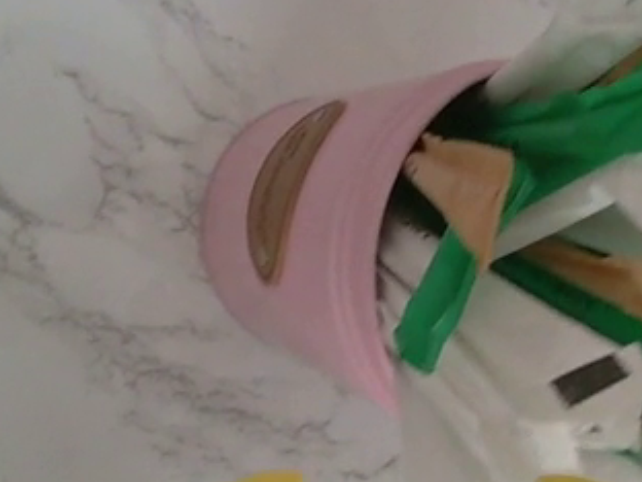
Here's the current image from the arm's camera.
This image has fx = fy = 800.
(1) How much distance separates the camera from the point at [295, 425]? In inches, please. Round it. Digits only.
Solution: 13
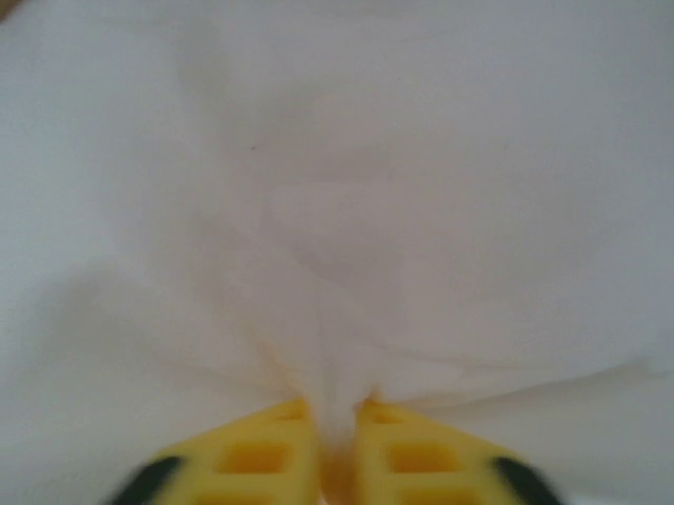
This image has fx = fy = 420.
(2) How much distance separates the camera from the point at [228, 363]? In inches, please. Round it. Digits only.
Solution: 4
